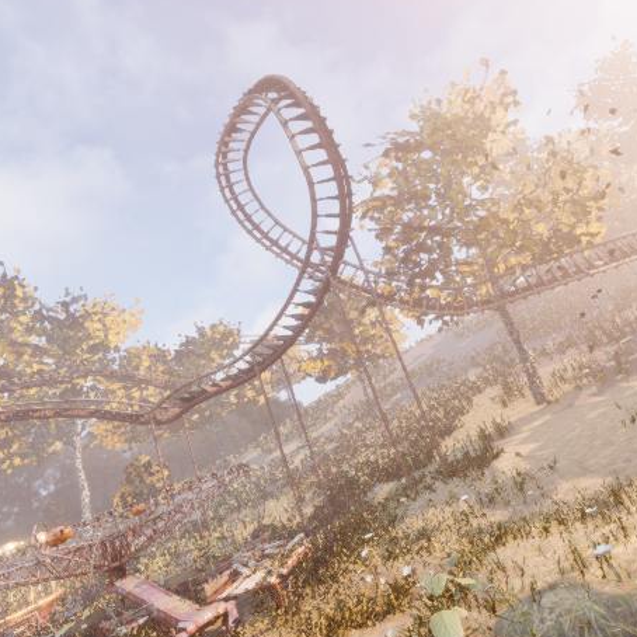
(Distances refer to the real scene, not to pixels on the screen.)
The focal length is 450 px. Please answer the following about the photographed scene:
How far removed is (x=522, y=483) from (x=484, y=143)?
70.7ft

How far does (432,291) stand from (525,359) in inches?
280

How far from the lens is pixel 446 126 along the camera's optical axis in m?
25.2

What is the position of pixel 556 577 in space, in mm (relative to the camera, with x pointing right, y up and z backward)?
(3586, -3826, -6878)

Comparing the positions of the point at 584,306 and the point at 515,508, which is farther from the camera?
the point at 584,306

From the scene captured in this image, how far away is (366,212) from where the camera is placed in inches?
1199

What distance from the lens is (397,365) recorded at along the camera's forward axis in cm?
7333

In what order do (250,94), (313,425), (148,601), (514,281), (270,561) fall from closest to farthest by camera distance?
(148,601) → (270,561) → (250,94) → (514,281) → (313,425)

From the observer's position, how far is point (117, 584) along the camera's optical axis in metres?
16.0

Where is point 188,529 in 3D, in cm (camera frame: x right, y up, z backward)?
(-1043, -1707, -3980)

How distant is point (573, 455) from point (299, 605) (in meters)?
9.36

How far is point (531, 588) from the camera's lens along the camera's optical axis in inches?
252

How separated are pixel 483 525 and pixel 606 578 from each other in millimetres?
6331

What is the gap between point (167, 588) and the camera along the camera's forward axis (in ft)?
63.8

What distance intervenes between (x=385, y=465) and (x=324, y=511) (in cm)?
451

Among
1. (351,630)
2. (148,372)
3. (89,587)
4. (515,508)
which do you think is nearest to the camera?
(351,630)

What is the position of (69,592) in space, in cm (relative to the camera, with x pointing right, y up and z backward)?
(-1815, -1995, -3691)

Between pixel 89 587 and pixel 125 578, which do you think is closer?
pixel 125 578

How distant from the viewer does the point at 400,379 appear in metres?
62.4

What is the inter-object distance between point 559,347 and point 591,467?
2550 centimetres

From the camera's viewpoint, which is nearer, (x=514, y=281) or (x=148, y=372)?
(x=514, y=281)

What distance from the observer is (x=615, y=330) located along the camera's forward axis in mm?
30253

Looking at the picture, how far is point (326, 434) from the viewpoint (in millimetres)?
57084
